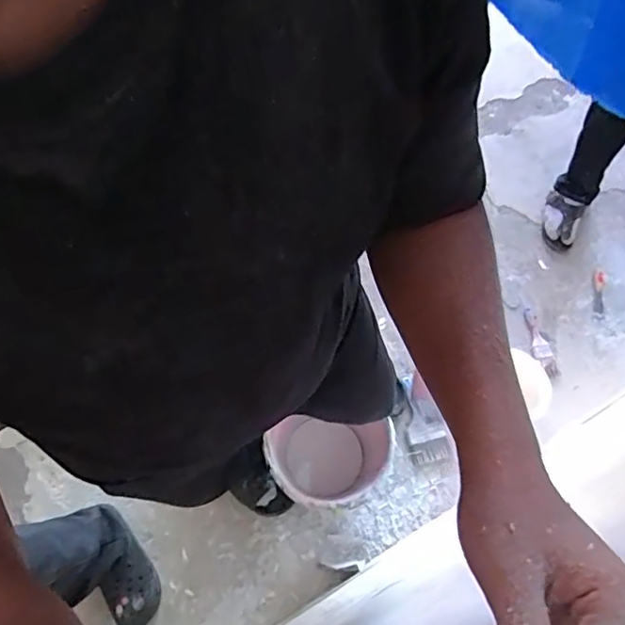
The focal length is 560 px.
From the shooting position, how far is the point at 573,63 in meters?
0.898

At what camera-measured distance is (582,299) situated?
1.541 metres

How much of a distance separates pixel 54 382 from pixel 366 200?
0.604ft

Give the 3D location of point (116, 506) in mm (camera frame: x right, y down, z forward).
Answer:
(-452, 447, 1282)

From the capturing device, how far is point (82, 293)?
24.1 centimetres

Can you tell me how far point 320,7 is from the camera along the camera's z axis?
0.688ft

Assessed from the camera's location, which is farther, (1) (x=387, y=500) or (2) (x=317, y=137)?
(1) (x=387, y=500)

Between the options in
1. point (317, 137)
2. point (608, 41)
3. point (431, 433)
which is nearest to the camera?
point (317, 137)

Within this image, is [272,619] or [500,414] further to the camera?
[272,619]

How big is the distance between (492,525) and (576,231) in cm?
148.2

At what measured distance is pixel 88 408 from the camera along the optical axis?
0.302m

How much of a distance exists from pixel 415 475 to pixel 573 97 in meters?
1.198

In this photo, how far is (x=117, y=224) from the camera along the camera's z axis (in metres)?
0.223

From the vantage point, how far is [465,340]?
35.1 cm

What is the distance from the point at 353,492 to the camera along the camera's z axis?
3.818 ft

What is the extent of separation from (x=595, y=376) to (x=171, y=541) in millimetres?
1137

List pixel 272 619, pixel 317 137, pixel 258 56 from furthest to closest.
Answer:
pixel 272 619
pixel 317 137
pixel 258 56

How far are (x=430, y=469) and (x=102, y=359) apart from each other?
121.3 cm

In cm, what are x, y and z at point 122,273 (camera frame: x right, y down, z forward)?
(-8.3, -1.7, 24.2)

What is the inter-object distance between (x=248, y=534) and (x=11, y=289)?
47.50 inches

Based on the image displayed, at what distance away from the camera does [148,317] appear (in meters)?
0.267

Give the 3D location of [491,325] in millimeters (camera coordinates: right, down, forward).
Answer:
(114, 8, 360)

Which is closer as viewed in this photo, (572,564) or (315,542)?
(572,564)
